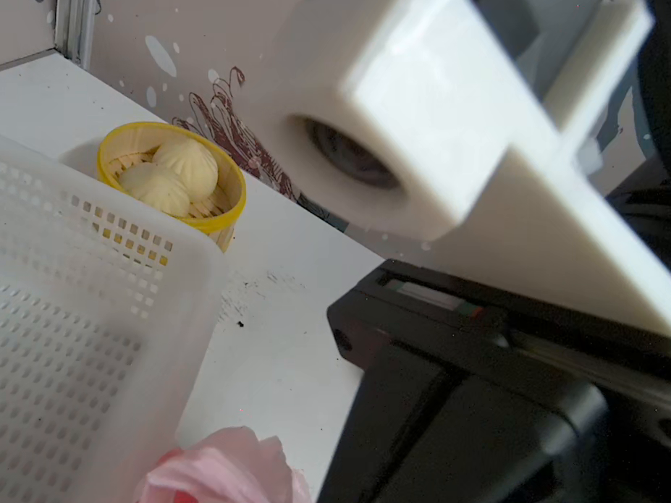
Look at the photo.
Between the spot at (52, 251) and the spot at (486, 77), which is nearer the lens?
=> spot at (486, 77)
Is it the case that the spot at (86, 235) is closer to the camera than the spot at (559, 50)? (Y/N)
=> N
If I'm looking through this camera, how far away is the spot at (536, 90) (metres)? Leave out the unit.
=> 0.078
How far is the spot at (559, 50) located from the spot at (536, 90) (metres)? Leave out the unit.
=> 0.006
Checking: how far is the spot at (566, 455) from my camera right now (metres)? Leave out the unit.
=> 0.092
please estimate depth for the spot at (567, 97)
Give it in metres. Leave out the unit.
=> 0.080
